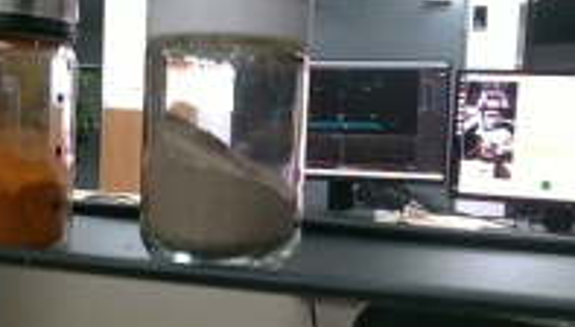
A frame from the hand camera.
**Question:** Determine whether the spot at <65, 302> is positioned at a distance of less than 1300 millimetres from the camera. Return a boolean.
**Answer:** false

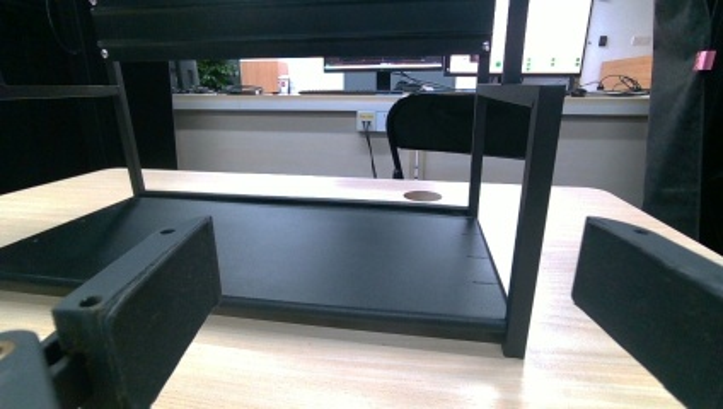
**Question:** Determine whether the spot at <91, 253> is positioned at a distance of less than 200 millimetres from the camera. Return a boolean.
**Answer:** false

